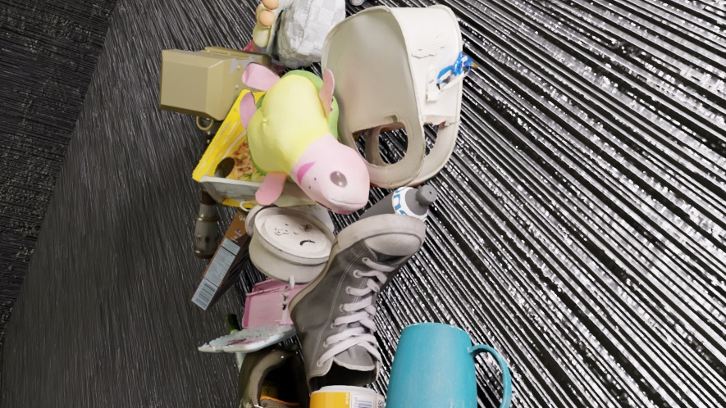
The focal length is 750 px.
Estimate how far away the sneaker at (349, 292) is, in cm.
80.8
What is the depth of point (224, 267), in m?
1.134
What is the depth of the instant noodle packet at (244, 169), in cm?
101.1
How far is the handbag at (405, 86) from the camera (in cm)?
85.5
